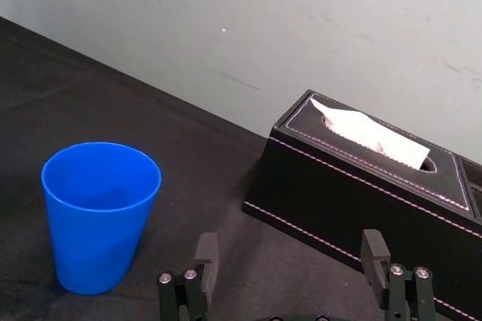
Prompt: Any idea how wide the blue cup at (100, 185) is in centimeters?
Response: 5.4

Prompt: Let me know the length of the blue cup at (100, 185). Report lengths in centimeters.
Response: 9.3

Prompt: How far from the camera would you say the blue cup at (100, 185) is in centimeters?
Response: 24.1

